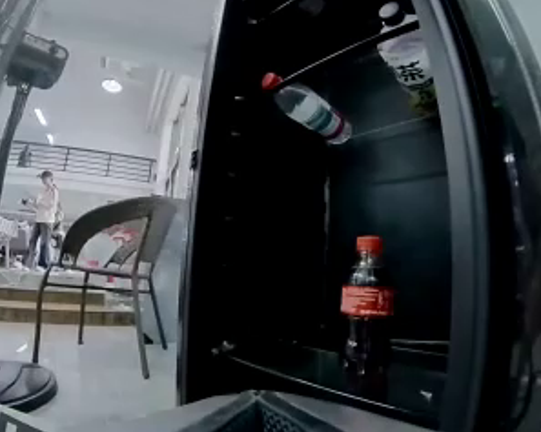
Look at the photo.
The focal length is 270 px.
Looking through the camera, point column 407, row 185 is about 48.8cm away.
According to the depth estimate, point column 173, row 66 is 298.2cm from the camera.
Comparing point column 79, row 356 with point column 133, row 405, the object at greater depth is point column 79, row 356.
